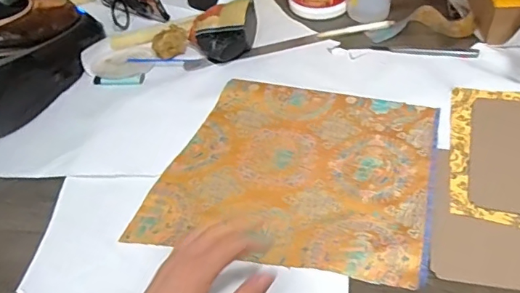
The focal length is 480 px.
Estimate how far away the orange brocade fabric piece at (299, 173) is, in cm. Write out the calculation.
Edge pixels: (130, 221), (426, 271)
Real span ≈ 38.6 cm
Span in the image = sqrt((426 - 130)^2 + (271 - 221)^2) = 300 px
Distance from the camera = focal length * real span / span in the image = 480 * 38.6 / 300 = 61.8 cm
